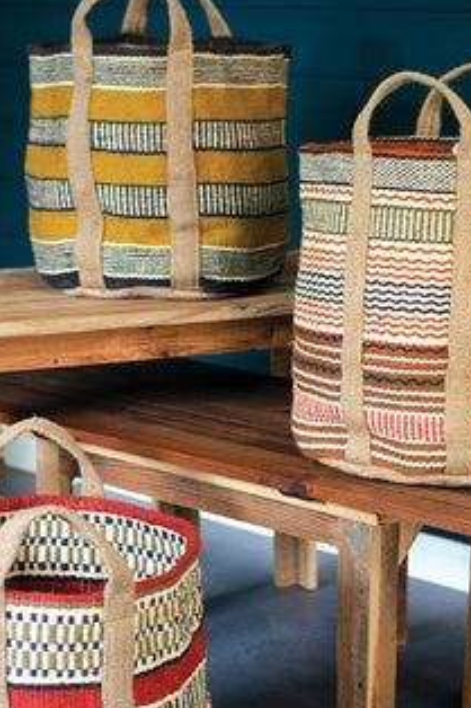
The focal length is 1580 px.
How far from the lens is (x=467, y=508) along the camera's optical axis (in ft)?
7.68

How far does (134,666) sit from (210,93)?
1124 mm

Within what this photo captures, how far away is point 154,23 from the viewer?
3.85 meters

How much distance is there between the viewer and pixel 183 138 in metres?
2.79

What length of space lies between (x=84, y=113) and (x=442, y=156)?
764 millimetres

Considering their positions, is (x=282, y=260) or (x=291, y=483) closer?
(x=291, y=483)

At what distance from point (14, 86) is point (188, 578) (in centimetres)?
232

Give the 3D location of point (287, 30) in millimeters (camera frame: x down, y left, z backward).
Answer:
(-729, -117, -3574)

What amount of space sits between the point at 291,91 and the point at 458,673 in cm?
141

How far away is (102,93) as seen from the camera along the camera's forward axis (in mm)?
2804

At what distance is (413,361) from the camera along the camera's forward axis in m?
2.37

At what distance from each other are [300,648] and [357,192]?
104 cm

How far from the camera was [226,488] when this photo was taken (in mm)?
2659

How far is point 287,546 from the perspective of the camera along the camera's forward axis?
3359mm

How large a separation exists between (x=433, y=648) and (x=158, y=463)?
2.30 ft

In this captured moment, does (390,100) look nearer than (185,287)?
No

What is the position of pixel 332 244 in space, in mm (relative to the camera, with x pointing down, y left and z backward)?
(-168, -149, -2432)

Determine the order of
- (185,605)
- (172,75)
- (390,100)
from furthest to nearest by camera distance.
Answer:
(390,100) → (172,75) → (185,605)

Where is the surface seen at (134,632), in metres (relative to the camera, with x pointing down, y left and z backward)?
(0.37, 0.14, -2.11)

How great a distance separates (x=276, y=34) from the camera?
11.8ft

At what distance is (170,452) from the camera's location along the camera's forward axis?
106 inches

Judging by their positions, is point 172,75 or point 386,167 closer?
point 386,167

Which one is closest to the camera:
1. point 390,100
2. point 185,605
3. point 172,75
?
point 185,605
